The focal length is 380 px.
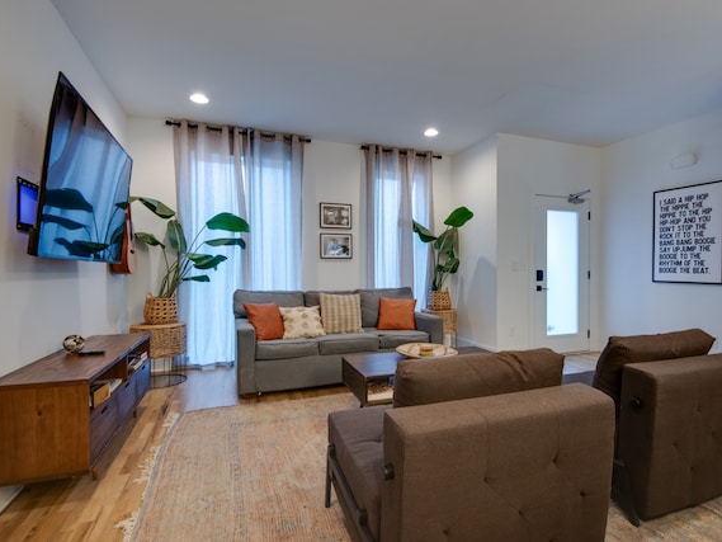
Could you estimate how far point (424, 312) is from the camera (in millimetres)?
4479

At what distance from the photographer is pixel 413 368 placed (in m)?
1.28

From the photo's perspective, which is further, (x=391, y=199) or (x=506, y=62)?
(x=391, y=199)

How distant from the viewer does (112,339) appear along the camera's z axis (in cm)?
287

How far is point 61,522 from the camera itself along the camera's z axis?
69.9 inches

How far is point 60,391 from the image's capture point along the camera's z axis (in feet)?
6.10

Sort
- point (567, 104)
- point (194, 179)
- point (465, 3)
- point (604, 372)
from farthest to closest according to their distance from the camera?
point (194, 179)
point (567, 104)
point (465, 3)
point (604, 372)

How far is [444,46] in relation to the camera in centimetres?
274

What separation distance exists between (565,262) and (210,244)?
14.2ft

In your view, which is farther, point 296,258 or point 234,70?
point 296,258

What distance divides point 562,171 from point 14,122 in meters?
5.23

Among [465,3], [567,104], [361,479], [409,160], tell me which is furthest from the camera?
[409,160]

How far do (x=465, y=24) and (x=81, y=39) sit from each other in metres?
2.69

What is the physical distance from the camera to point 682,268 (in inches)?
155

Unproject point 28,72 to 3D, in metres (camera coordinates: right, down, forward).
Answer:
(-1.84, -1.10, 2.19)

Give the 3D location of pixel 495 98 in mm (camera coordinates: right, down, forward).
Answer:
(1293, -1652, 3569)

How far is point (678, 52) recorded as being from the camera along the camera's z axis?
8.90 feet

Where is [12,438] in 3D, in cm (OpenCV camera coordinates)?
(-159, 76, 180)

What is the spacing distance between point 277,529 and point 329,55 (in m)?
3.04

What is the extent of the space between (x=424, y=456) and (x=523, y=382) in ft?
1.76

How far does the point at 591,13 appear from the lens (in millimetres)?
2321

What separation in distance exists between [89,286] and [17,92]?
4.86ft

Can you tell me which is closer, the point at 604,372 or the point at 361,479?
the point at 361,479
